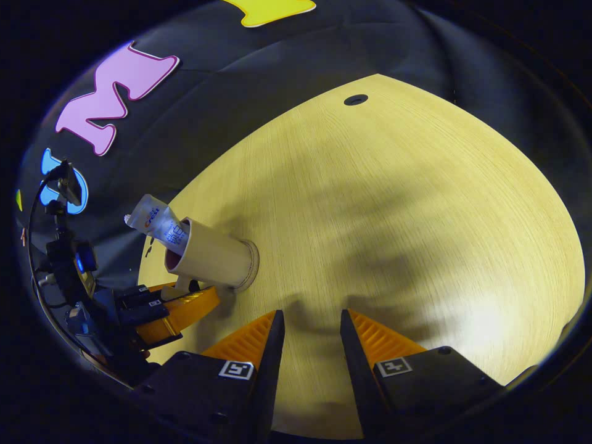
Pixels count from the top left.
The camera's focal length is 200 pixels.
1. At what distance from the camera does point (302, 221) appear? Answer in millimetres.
approximately 258 millimetres
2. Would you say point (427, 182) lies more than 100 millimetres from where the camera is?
yes
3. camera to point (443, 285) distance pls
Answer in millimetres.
approximately 133 millimetres
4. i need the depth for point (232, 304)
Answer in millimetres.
approximately 262 millimetres
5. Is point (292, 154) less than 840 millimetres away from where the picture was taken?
yes
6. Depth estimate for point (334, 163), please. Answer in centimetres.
approximately 27.4 centimetres
